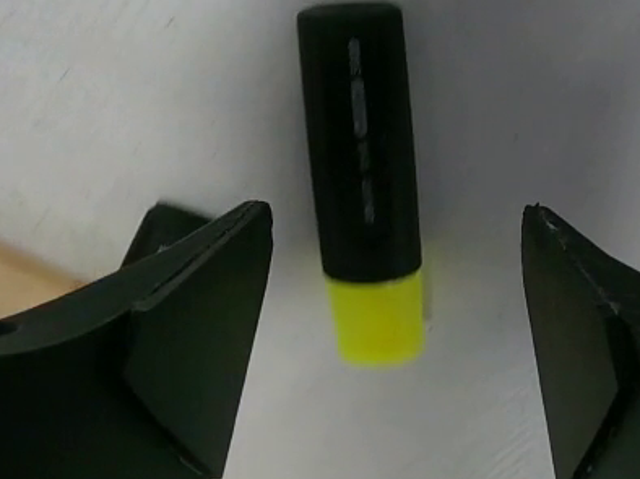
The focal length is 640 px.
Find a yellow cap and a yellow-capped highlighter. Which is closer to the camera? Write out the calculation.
Yellow cap: pixel (380, 330), depth ≈ 18.0 cm
Yellow-capped highlighter: pixel (351, 43), depth ≈ 14.3 cm
Comparison: 14.3 < 18.0
Closer: yellow-capped highlighter
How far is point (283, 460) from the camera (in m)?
0.23
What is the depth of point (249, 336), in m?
0.13
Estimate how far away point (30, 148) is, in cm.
16.4
